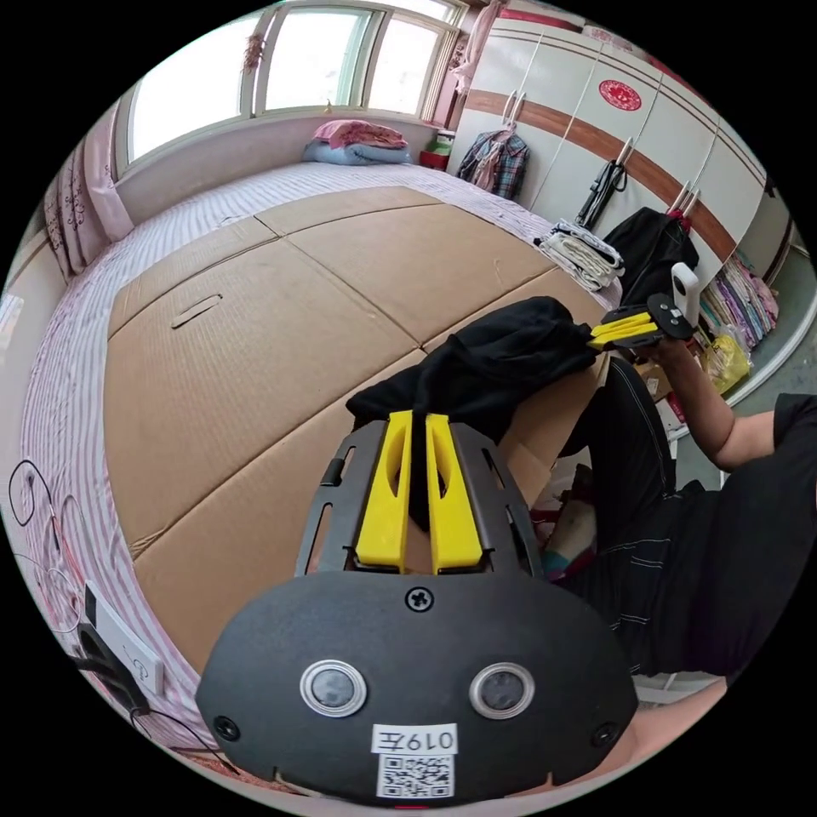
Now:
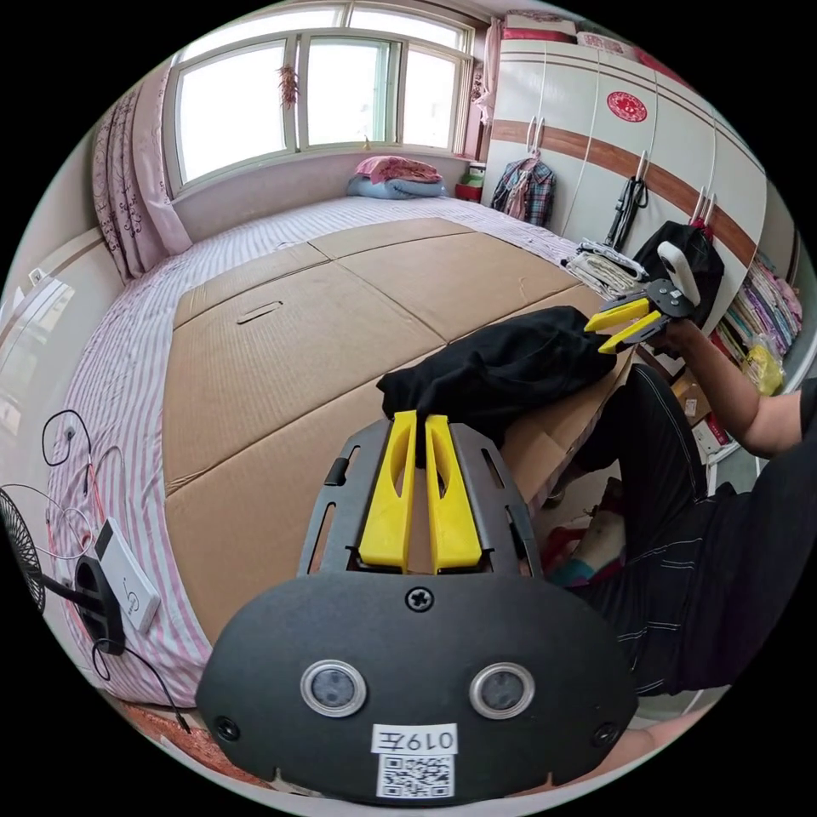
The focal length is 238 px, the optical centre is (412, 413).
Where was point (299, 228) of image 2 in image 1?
[246, 199]
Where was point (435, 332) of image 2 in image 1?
[404, 331]
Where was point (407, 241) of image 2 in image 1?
[367, 213]
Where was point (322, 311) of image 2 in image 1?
[268, 307]
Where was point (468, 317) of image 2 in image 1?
[442, 309]
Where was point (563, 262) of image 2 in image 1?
[537, 241]
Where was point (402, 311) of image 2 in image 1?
[364, 304]
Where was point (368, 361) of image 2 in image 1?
[328, 375]
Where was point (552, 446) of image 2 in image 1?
[537, 466]
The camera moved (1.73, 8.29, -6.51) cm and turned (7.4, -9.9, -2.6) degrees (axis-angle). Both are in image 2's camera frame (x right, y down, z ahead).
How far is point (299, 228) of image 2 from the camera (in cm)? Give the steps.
In image 1: (246, 199)
Lens distortion: too large to triangulate
Depth by eye ≈ 108.8 cm
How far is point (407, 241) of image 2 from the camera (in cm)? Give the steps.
In image 1: (367, 213)
Lens distortion: too large to triangulate
Depth by eye ≈ 86.1 cm
